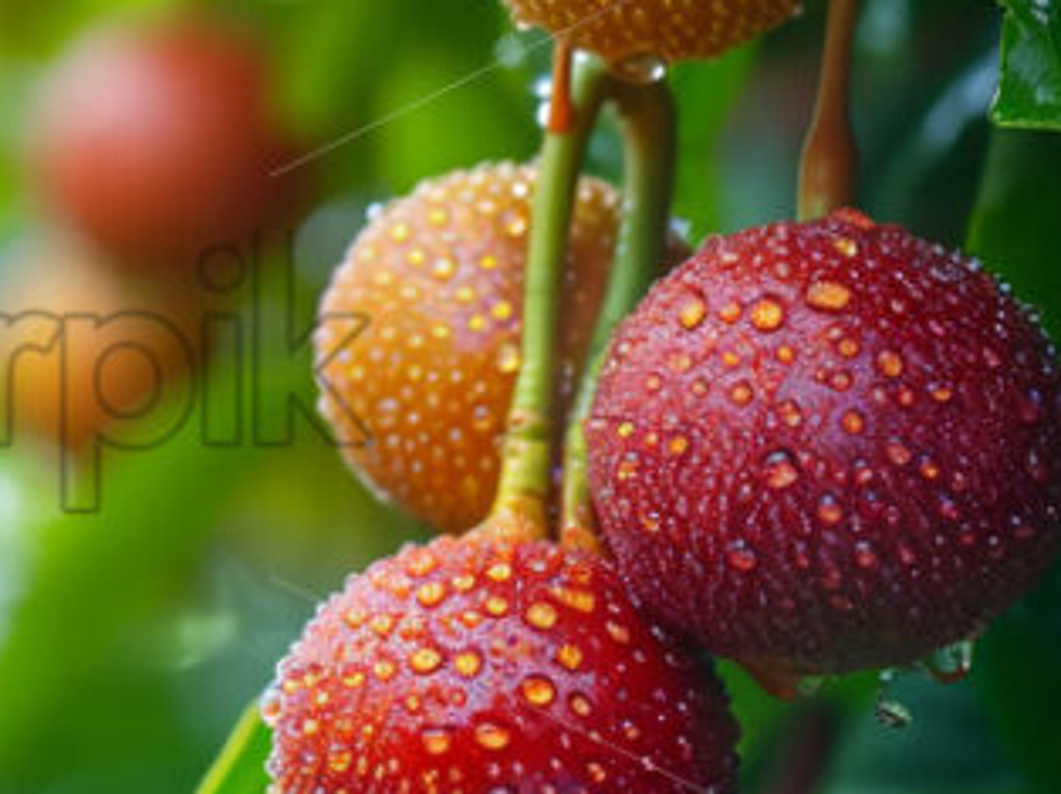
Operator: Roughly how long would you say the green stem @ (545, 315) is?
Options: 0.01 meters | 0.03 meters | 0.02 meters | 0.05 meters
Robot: 0.03 meters
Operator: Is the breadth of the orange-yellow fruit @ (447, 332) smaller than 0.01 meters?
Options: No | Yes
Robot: No
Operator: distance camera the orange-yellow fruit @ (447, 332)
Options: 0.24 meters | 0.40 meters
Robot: 0.24 meters
